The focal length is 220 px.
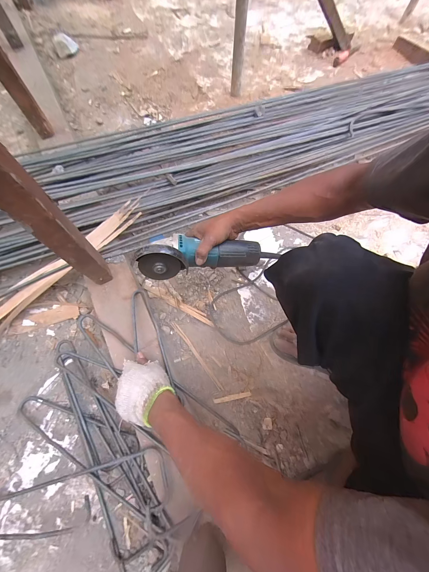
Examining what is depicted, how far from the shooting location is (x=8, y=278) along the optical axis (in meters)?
0.64

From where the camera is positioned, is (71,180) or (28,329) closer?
(28,329)

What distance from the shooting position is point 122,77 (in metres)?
1.03

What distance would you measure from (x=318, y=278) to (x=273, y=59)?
4.407 ft

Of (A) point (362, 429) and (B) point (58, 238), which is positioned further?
(B) point (58, 238)

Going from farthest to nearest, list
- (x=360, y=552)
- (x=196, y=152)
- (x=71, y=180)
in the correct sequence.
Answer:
(x=196, y=152)
(x=71, y=180)
(x=360, y=552)

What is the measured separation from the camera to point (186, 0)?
130.7 centimetres

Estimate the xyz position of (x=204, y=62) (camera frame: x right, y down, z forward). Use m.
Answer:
(-0.048, -1.063, 1.059)

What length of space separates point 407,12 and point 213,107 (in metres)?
1.18

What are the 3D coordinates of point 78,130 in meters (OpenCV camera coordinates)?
(-0.535, -0.612, 0.877)

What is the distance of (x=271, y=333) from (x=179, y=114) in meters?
0.97

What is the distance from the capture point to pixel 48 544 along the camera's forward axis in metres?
0.43

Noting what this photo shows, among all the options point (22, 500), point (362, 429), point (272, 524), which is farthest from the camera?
point (22, 500)

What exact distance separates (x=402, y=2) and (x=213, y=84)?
1.25 m

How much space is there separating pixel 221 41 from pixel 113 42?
0.55 meters

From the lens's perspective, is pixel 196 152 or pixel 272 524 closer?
pixel 272 524

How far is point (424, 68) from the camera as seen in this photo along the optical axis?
895 millimetres

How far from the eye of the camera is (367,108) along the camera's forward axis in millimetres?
808

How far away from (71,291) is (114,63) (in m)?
1.16

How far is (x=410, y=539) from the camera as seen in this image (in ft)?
0.44

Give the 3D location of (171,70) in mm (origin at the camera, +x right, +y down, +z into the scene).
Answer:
(-202, -1008, 1043)

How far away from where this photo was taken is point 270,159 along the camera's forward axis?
0.72 meters

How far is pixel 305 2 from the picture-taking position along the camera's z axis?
1208 mm
